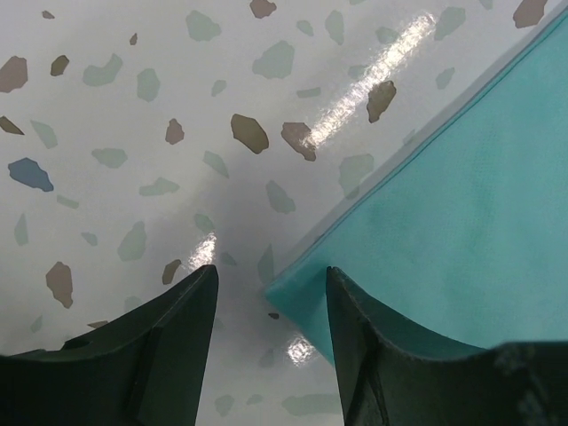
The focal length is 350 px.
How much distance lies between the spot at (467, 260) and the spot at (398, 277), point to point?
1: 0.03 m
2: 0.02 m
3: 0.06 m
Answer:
1
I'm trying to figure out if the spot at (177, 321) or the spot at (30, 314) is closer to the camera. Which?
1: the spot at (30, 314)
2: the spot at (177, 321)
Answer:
2
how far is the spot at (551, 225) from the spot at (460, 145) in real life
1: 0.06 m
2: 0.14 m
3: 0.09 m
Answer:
1
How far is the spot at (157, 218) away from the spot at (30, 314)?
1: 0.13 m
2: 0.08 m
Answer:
2
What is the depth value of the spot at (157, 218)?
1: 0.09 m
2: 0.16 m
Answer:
2
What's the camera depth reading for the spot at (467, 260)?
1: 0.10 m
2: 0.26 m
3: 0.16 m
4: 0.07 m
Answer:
3
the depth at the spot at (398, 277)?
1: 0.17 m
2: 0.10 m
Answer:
1
